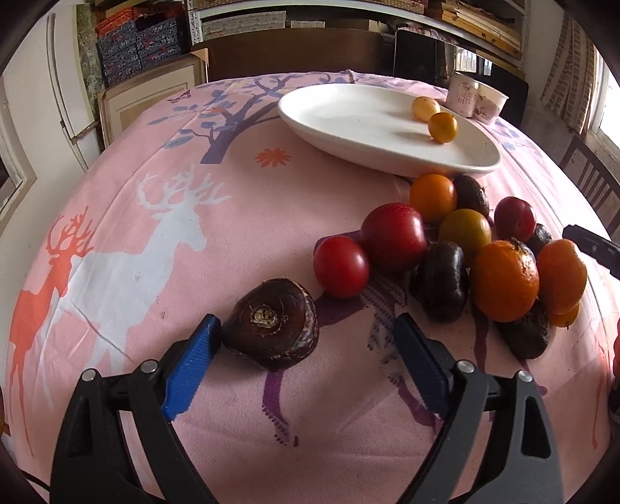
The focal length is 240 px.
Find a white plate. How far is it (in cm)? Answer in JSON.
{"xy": [364, 125], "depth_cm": 24.7}
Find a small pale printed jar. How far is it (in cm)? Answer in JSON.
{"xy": [461, 99], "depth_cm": 31.9}
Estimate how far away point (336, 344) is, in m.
0.11
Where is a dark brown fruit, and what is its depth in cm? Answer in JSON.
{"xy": [272, 326], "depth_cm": 9.6}
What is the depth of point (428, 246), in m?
0.11
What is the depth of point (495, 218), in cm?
15.2
